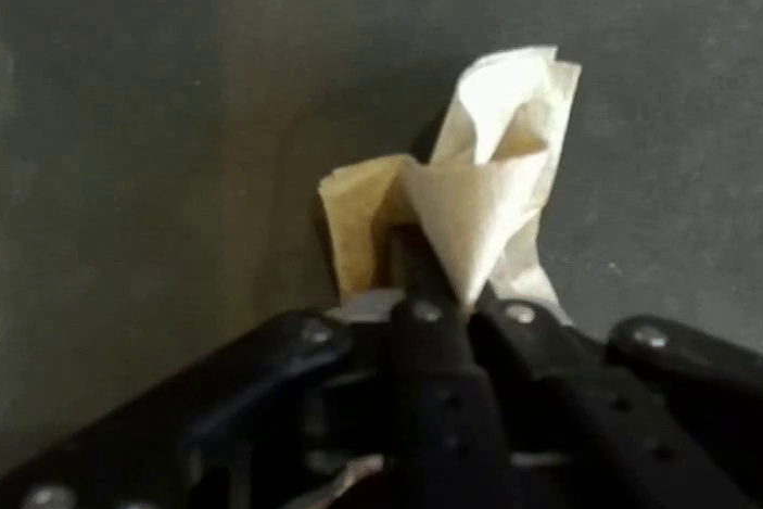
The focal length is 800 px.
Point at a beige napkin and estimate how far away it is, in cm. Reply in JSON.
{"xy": [473, 194], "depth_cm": 13.7}
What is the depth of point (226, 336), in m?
0.19
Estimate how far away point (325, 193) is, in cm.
16.5
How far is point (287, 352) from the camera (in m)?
0.11
